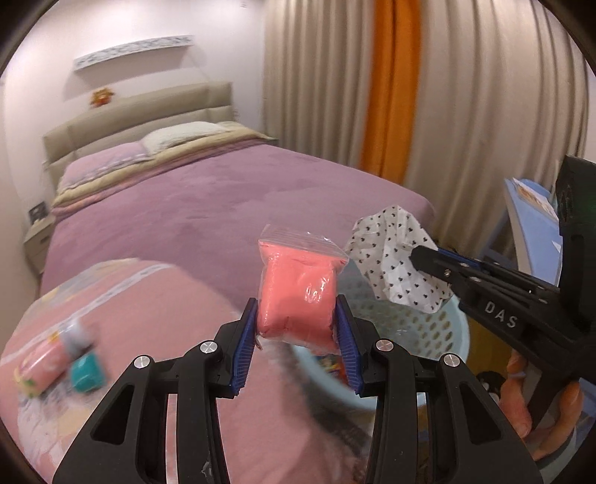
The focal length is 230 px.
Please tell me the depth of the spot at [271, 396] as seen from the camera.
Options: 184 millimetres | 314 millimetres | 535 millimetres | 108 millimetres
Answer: 184 millimetres
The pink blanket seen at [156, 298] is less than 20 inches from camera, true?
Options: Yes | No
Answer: Yes
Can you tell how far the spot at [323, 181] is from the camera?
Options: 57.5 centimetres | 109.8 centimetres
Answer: 109.8 centimetres
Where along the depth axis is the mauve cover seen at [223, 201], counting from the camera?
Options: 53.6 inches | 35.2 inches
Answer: 35.2 inches
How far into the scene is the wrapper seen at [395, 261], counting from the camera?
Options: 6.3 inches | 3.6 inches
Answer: 6.3 inches
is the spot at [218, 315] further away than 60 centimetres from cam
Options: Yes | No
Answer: No
